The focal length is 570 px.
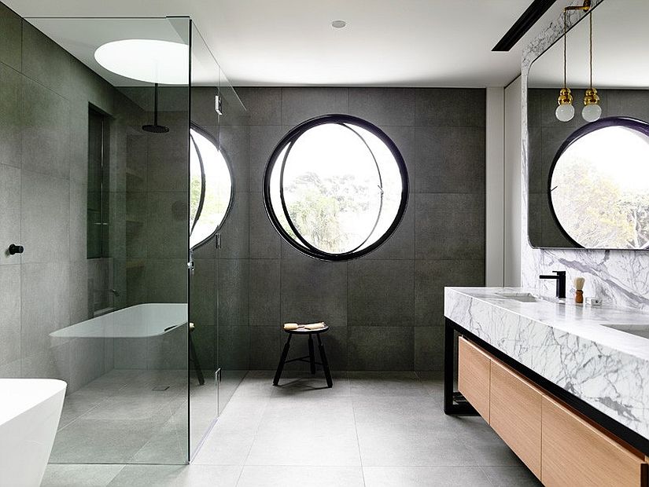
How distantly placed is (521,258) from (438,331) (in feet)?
3.73

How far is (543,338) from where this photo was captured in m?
2.15

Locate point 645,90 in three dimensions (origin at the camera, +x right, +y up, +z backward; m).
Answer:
(1.41, 0.67, -2.49)

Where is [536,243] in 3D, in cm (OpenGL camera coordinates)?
(134, 0, -357)

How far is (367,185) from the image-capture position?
5945 mm

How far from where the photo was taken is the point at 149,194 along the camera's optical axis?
9.21 ft

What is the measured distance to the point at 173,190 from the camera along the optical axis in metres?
2.83

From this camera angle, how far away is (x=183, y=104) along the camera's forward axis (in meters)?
2.81

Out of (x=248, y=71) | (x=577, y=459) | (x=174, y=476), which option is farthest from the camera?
(x=248, y=71)

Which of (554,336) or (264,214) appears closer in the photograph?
(554,336)

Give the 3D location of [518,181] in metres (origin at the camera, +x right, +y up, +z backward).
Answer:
(1.57, 0.51, -4.61)

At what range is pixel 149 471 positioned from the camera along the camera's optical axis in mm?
2791

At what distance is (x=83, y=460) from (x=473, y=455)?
2.01 meters

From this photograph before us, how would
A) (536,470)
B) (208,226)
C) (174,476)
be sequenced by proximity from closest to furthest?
(536,470) → (174,476) → (208,226)

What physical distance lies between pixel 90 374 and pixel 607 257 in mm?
2627

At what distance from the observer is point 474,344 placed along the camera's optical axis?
10.8 feet

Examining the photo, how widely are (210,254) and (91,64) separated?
1215 millimetres

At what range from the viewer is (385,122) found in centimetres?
497

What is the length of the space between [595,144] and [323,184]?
11.3 ft

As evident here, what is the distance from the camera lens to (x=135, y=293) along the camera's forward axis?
9.17ft

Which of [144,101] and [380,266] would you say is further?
[380,266]

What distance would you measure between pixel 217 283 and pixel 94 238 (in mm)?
1013
